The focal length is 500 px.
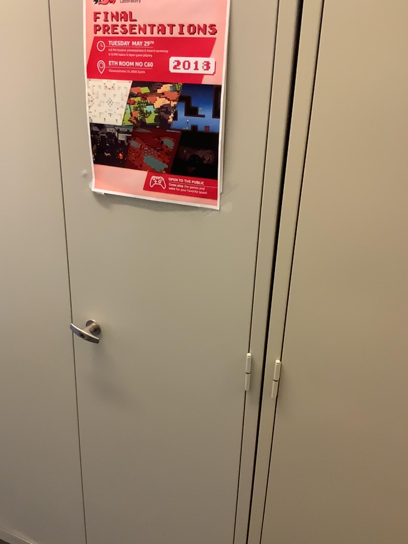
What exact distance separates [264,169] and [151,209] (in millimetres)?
261

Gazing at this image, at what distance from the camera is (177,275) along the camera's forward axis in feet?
3.54

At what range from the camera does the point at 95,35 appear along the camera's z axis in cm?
96

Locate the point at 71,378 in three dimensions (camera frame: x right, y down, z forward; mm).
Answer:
(-353, 284, 1330)

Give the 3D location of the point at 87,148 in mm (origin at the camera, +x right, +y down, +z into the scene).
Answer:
(-247, -263, 1060)

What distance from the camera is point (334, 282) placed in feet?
3.07

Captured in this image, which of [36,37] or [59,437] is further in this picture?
[59,437]

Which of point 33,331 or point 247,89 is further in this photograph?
point 33,331

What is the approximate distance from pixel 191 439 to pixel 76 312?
16.5 inches

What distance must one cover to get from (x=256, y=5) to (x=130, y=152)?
36 centimetres

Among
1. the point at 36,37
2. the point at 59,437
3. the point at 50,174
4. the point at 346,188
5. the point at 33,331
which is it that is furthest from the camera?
the point at 59,437

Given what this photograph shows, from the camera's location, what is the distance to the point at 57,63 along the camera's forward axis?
102cm

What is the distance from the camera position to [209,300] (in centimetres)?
107

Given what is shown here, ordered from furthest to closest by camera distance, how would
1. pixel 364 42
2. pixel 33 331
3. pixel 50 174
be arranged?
pixel 33 331
pixel 50 174
pixel 364 42

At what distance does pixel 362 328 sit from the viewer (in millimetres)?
944

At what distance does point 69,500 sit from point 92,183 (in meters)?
1.00

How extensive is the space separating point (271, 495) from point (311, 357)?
389 millimetres

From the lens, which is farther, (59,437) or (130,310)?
(59,437)

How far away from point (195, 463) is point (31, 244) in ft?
2.22

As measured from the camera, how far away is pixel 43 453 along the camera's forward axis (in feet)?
4.90

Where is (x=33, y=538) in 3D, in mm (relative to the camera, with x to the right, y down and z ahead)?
(-574, 897, 1684)

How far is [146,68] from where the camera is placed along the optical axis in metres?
0.94

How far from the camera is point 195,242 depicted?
1.03 m
